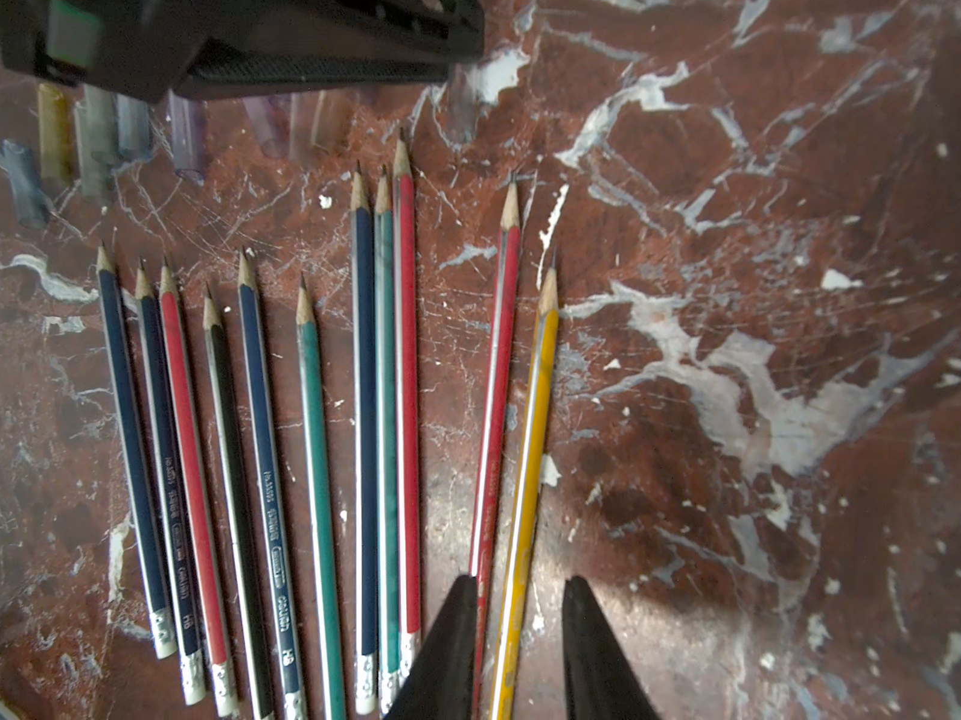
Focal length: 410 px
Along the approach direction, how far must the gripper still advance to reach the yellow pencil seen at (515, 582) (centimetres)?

Roughly 2.7 cm ahead of the tips.

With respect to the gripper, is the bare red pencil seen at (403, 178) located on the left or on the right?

Looks like left.

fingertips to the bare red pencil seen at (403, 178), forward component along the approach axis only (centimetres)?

Roughly 9.0 cm.

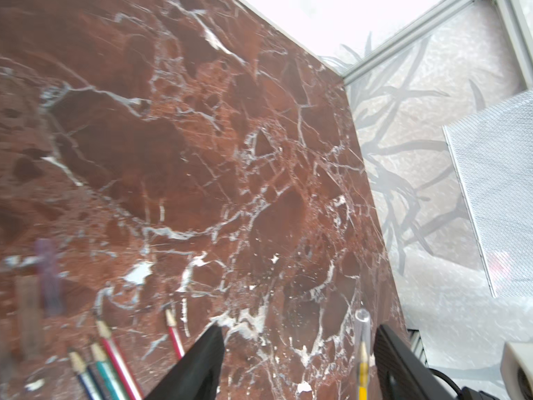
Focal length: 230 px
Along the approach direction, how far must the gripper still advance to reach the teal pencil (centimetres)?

Roughly 3.5 cm ahead of the tips.

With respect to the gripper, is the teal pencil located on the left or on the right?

Looks like left.

